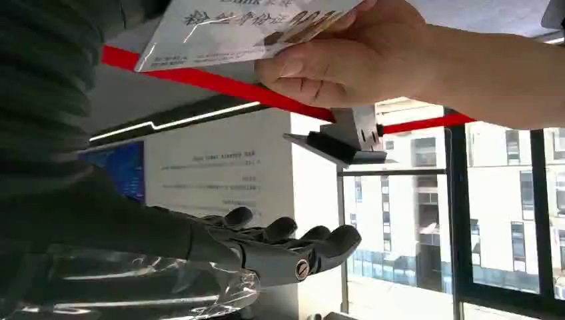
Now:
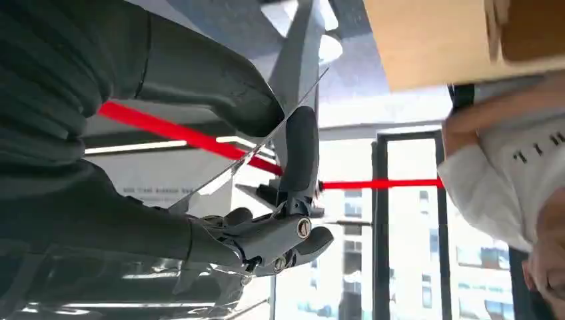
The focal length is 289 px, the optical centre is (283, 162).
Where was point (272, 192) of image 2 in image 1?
[324, 138]
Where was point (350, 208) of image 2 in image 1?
[421, 159]
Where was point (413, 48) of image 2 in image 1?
out of view
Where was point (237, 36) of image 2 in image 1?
out of view
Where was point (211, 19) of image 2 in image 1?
out of view
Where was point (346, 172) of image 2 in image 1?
[414, 119]
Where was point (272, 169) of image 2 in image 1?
[323, 117]
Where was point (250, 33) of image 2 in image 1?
out of view
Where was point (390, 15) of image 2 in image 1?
out of view
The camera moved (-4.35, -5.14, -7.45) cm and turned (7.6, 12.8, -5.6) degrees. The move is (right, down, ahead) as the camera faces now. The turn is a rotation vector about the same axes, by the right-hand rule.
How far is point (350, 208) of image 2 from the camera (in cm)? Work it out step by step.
Same point in image 1: (421, 159)
Lens distortion: small
Corrected for the turn = (421, 159) rotated by (-7.6, -12.8, 5.6) degrees = (347, 206)
Disparity in x = 347 - 350 = -3 px, too small to triangulate
Depth by eye: about 337.2 cm
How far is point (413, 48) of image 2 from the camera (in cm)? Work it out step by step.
Same point in image 1: out of view, so can't triangulate
Depth by eye: about 44.6 cm
